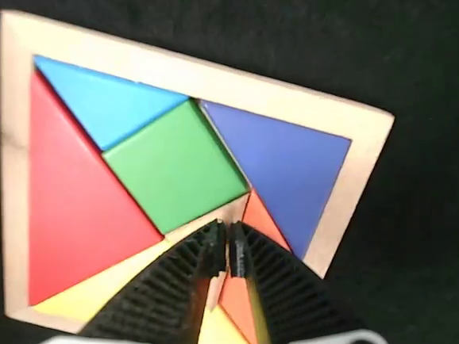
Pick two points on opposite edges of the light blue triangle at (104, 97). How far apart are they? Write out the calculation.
Physical span: about 2.3 cm
Edges: (93, 140), (111, 75)
Span in pixels = sqrt((111 - 93)^2 + (140 - 75)^2) = 67 px
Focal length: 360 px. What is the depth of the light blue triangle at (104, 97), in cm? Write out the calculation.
Depth = focal length * physical span / span in pixels = 360 * 2.3 / 67 = 12.4 cm
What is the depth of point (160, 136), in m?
0.120
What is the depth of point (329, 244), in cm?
13.6
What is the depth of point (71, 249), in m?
0.140
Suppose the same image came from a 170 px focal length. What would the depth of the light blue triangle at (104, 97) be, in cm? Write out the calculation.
Depth = focal length * physical span / span in pixels = 170 * 2.3 / 67 = 5.8 cm
